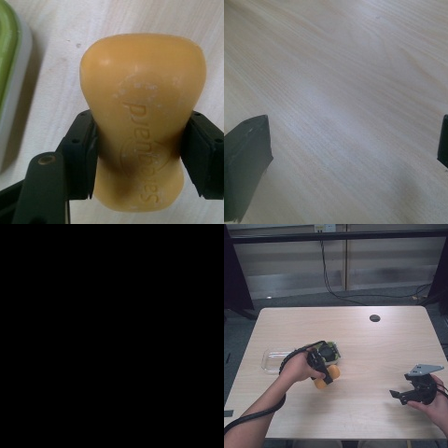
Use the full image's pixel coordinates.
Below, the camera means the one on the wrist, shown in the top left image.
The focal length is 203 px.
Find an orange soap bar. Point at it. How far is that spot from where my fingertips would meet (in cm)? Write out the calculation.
Where the fingertips would meet: at (136, 125), depth ≈ 11.4 cm
Orange soap bar: at (143, 98), depth ≈ 6.9 cm
Forward = object depth - fingertip depth = 6.9 - 11.4 = -4.5 cm
Right of the fingertips ≈ -0.2 cm
Down from the fingertips ≈ -1.2 cm
Distance = √(forward² + right² + down²) = √((-4.5)² + (-0.2)² + (-1.2)²) = 4.7 cm
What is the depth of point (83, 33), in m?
0.15
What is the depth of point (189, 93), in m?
0.07
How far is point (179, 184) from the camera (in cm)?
9.5
